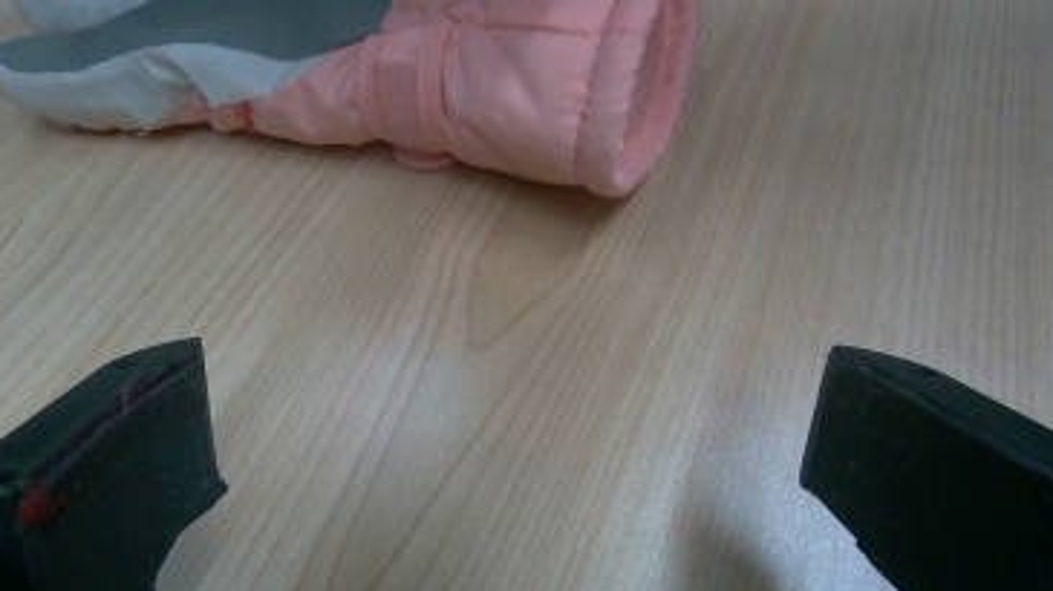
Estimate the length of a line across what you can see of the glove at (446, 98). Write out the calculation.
True size ≈ 18.3 cm
Edge pixels: (15, 98), (682, 98)
Apparent size = 682 − 15 = 667 px
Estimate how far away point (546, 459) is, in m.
0.118
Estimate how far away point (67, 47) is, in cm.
17.0
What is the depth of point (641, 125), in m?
0.148
